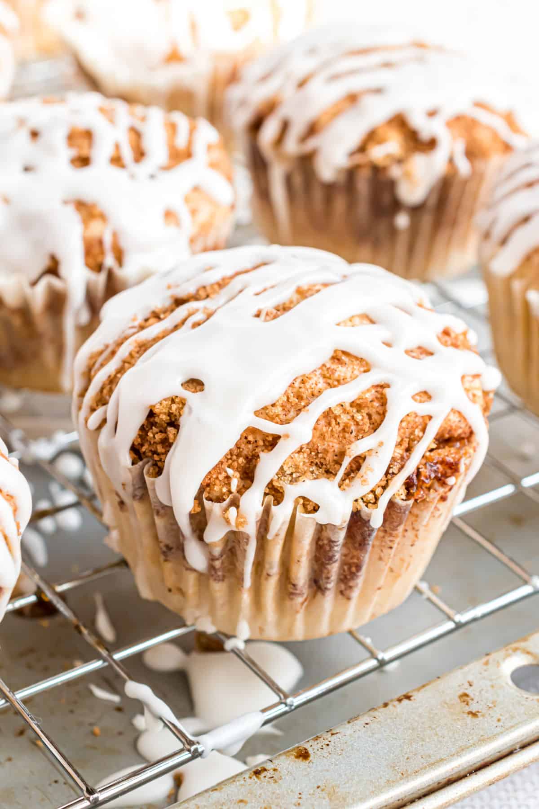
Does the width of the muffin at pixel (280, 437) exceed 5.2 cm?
yes
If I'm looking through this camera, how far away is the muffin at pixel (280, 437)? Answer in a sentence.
Relative to the camera, the muffin at pixel (280, 437) sits at a depth of 26.8 cm.
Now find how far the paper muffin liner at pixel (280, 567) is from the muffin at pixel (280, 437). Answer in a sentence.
distance from the muffin at pixel (280, 437) to the paper muffin liner at pixel (280, 567) is roughly 2.7 cm
